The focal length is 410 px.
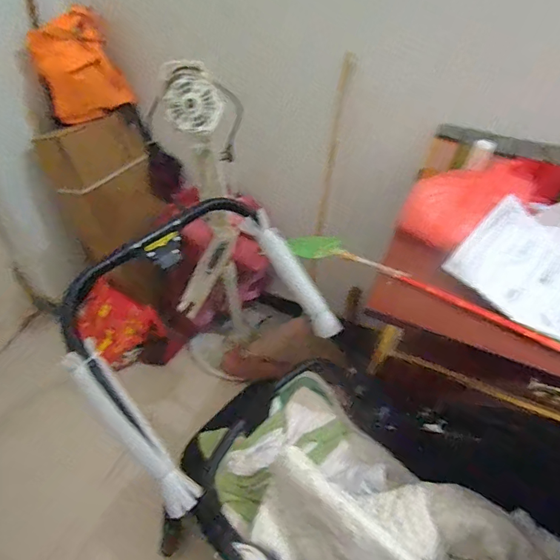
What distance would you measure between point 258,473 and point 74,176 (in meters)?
1.021

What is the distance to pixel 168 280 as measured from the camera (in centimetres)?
141.7

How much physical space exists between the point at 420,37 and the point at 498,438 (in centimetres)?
89.7

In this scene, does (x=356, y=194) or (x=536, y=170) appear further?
(x=356, y=194)

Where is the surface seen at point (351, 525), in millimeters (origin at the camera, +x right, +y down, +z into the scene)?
(105, 367, 632)

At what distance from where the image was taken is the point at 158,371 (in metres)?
1.488

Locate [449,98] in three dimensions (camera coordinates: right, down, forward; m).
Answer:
(0.421, -0.454, 1.046)

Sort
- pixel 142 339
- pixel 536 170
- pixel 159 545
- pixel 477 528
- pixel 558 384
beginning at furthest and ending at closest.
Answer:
pixel 142 339 > pixel 159 545 > pixel 536 170 > pixel 558 384 > pixel 477 528

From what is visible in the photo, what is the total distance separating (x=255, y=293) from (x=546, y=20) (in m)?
1.087

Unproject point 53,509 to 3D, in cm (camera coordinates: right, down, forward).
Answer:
(-81.9, 82.6, 147.2)

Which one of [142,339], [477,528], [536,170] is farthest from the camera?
[142,339]

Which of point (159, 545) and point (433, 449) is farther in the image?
point (159, 545)

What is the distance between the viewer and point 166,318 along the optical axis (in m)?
1.421

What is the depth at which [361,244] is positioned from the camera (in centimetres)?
123.6

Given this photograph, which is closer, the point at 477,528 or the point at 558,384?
the point at 477,528

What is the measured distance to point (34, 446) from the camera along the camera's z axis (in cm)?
142.4

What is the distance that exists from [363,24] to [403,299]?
691 mm

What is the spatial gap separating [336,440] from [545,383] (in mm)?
405

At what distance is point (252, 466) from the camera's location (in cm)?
84.1

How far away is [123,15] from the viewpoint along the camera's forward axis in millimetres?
1453

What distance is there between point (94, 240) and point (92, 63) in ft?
1.865

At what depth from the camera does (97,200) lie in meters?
1.355

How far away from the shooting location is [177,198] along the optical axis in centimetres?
128.7
